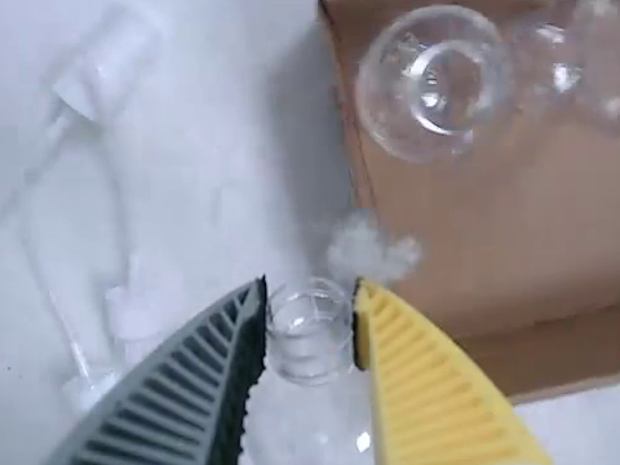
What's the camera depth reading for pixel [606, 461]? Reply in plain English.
That's 26.5 centimetres.

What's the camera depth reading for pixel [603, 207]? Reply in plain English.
That's 24.3 centimetres.

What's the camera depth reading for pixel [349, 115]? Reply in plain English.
That's 22.8 centimetres.

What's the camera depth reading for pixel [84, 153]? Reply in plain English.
That's 25.1 centimetres.

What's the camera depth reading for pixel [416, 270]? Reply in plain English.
That's 25.2 centimetres.

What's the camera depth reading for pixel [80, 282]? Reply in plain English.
That's 26.2 centimetres.

